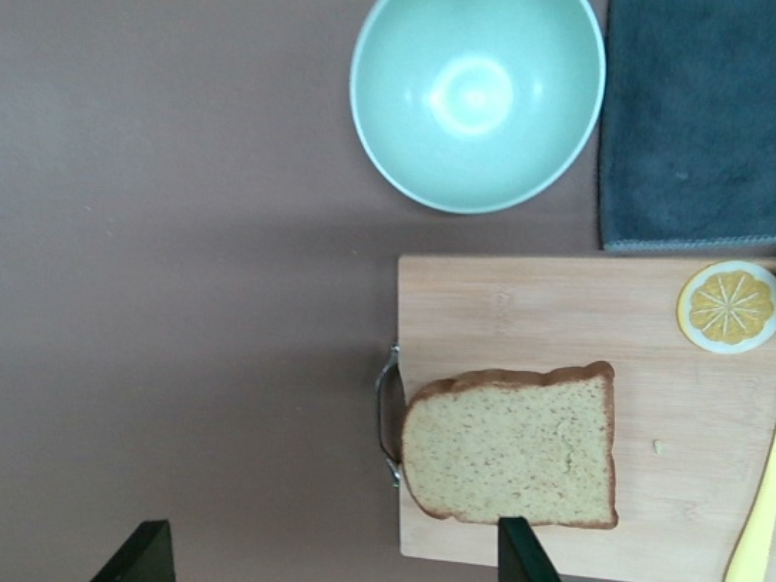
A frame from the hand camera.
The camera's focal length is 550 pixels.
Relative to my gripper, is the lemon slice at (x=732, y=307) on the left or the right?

right

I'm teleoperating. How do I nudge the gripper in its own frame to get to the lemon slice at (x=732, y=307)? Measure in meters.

0.231m right, 0.050m up and 0.173m forward

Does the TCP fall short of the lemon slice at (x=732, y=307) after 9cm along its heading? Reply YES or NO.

YES

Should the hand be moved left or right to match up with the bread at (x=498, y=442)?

right

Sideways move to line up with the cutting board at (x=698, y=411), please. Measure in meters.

0.225m right

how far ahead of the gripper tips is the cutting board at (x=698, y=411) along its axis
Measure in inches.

7.5in

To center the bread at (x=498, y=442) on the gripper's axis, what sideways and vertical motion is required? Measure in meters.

0.098m right and 0.045m down

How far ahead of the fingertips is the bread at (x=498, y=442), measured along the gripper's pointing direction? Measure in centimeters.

20.6cm

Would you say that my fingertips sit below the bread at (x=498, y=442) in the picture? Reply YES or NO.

YES

